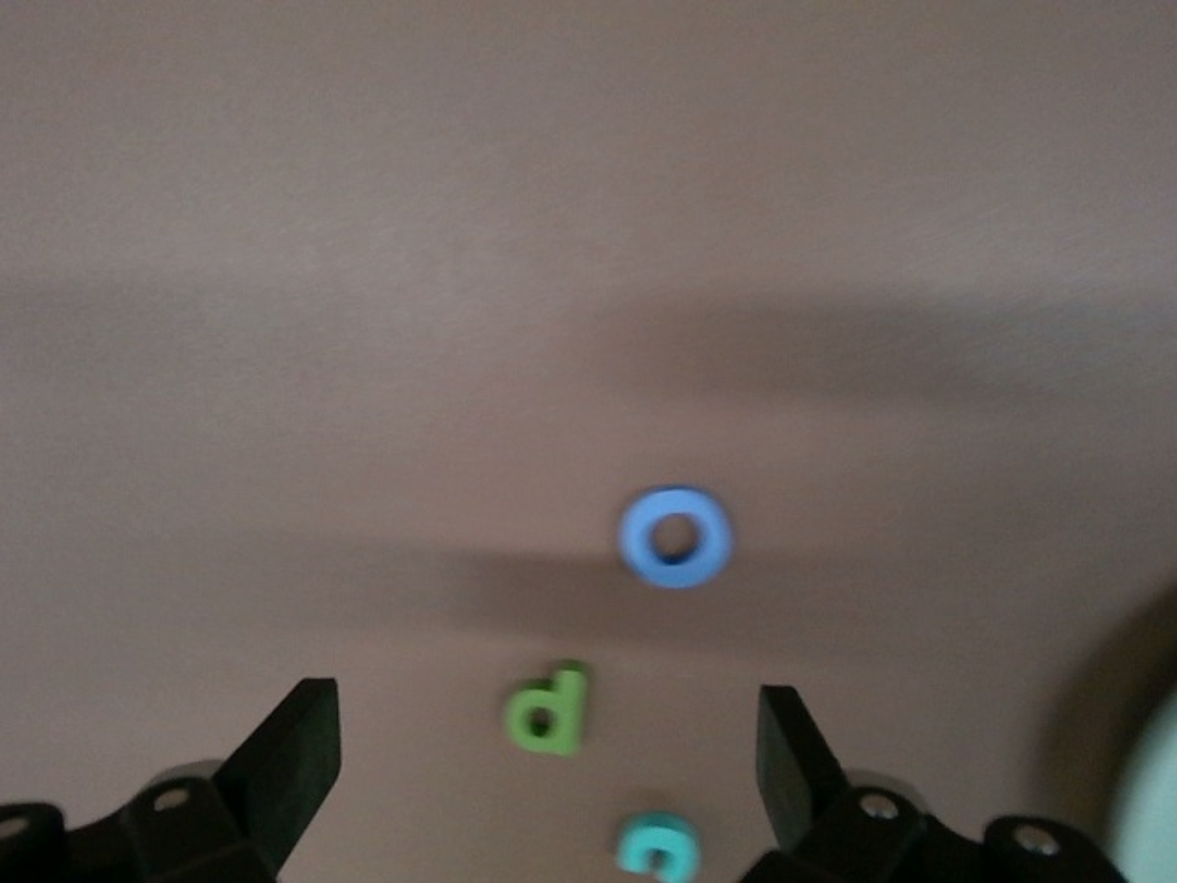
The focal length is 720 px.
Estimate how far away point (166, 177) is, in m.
0.226
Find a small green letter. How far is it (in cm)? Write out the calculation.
Location: (545, 712)
Endpoints: (510, 700), (583, 711)
Size in pixels = √((583 - 510)² + (711 - 700)²) = 74 px
Real size ≈ 2.6 cm
Depth = focal length × real size / size in pixels = 720 × 2.6 / 74 = 25.3 cm
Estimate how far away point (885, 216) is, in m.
0.215
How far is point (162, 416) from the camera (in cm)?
24.2
